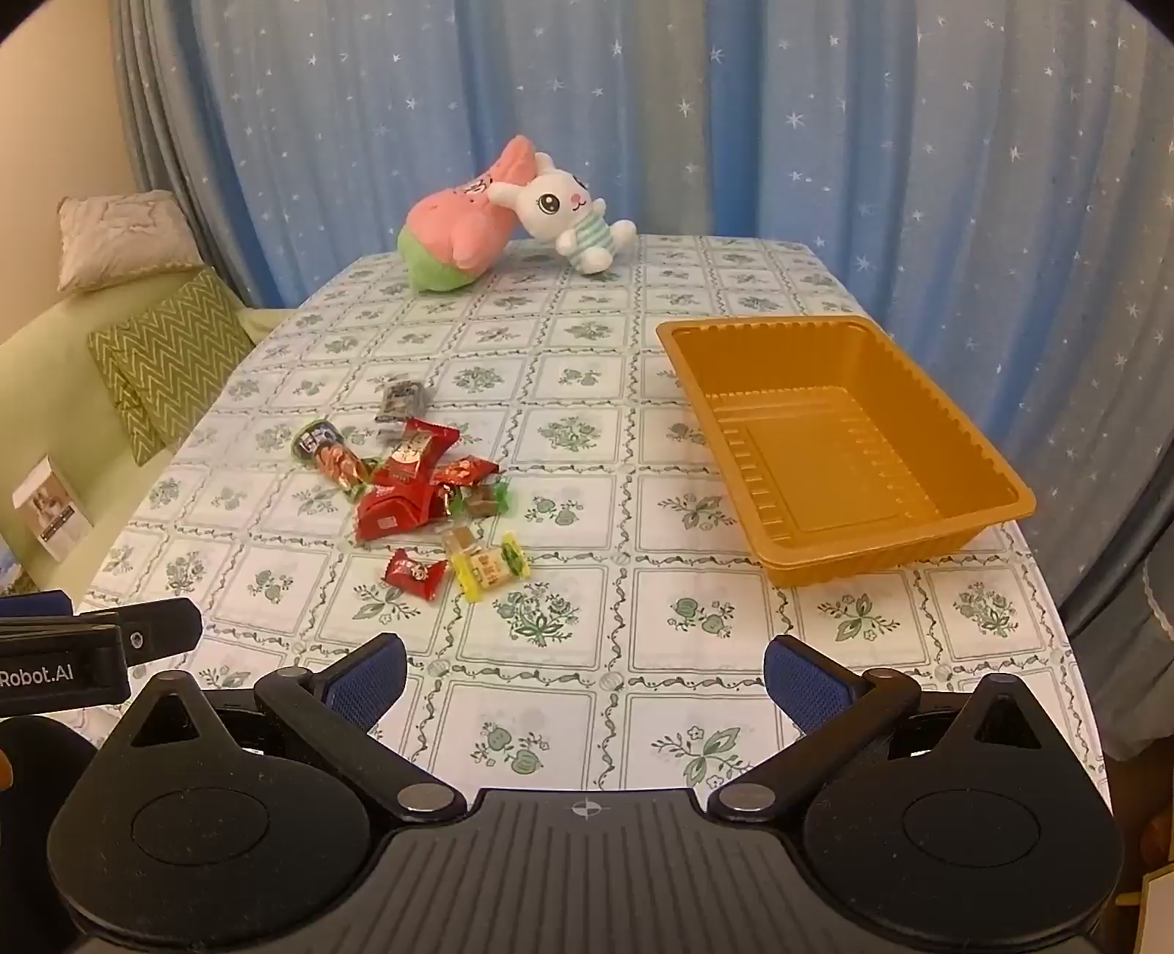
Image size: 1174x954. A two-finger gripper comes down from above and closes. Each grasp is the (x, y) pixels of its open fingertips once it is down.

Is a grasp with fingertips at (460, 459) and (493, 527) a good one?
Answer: Yes

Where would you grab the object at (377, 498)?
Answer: [[420, 542], [468, 457]]

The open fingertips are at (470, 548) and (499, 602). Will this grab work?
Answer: No

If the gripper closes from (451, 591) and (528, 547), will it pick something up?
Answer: Yes

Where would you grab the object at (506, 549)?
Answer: [[454, 600], [528, 542]]

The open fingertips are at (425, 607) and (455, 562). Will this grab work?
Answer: No

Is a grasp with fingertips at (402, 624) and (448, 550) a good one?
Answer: No

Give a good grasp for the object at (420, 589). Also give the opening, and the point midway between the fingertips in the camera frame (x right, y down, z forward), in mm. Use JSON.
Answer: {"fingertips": [[394, 608], [432, 553]], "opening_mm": 47, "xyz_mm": [-109, 46, 339]}

